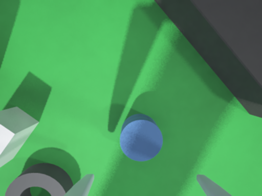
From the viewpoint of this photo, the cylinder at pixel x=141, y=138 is 6.0in away.
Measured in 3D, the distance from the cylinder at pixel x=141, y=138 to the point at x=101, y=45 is 3.7in.
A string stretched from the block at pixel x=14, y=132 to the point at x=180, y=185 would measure 6.4in.
